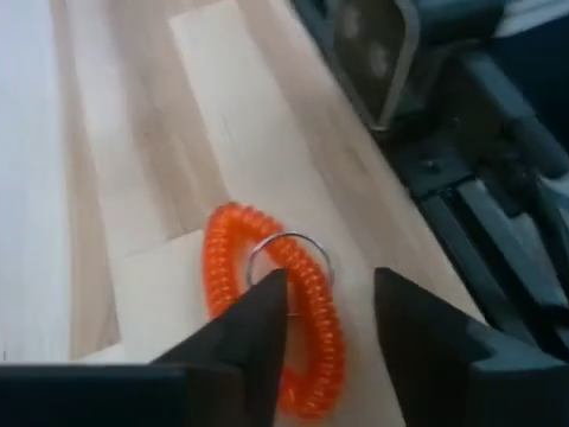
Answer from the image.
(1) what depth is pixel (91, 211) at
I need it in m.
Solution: 0.133 meters
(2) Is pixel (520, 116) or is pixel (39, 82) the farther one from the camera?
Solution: pixel (39, 82)
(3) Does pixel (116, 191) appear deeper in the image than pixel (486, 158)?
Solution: yep
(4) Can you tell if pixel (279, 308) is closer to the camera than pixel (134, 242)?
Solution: yep
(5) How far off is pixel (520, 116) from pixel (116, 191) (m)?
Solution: 0.123 meters
